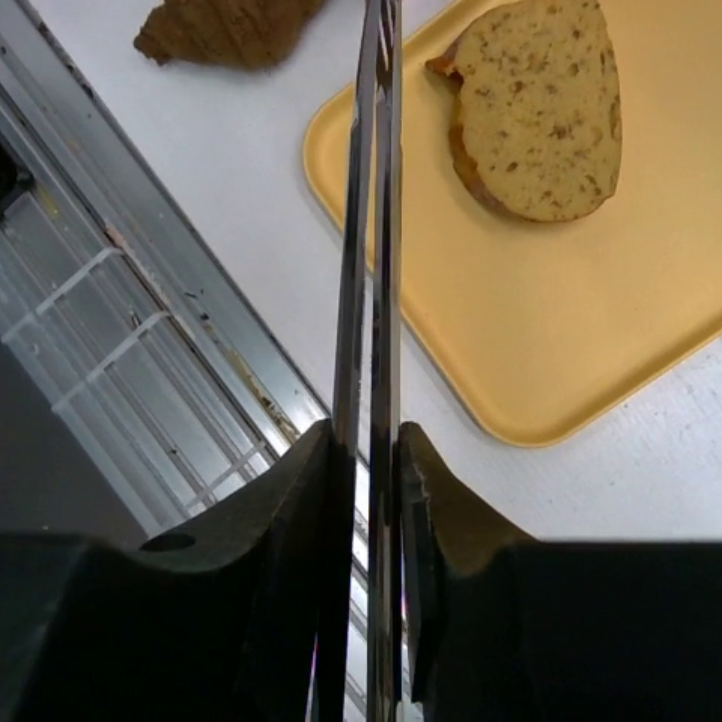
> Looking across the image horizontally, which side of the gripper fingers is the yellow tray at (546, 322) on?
right
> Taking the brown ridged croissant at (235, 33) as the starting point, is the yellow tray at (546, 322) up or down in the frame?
down
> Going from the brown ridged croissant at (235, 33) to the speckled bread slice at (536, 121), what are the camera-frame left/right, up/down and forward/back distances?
right: 15.7 cm; down: 5.8 cm; back: 2.4 cm
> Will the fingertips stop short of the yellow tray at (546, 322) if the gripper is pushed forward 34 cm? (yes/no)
no
